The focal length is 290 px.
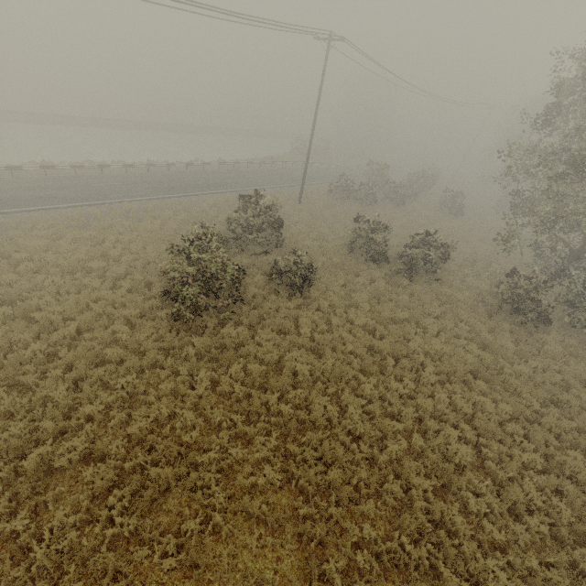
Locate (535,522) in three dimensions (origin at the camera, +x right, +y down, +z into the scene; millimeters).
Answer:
(5931, 5617, 7176)

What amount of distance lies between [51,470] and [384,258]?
17.0m

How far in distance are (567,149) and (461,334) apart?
9.20 meters

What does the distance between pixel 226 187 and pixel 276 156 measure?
2394 cm

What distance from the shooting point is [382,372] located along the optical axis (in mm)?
11234

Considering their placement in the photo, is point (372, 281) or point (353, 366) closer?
point (353, 366)

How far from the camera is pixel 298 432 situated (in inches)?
318

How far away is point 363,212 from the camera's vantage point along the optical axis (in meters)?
27.2

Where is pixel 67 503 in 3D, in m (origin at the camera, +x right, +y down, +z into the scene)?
(-4.97, 4.63, 6.45)

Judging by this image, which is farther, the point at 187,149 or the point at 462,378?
the point at 187,149

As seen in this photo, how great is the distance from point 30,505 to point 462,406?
1228 cm

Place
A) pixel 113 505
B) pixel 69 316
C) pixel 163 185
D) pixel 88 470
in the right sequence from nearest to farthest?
pixel 113 505, pixel 88 470, pixel 69 316, pixel 163 185

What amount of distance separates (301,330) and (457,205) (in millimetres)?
27274

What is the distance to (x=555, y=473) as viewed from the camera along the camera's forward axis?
847cm

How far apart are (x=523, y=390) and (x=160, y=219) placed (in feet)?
68.2

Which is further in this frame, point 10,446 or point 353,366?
point 353,366

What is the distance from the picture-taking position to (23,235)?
1505cm

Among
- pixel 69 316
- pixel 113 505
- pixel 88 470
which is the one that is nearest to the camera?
pixel 113 505

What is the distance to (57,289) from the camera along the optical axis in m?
12.3

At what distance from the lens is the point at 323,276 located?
54.2 ft

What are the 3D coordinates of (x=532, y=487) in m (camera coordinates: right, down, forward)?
(6.22, 5.06, 7.62)

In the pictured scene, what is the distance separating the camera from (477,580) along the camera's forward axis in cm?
638
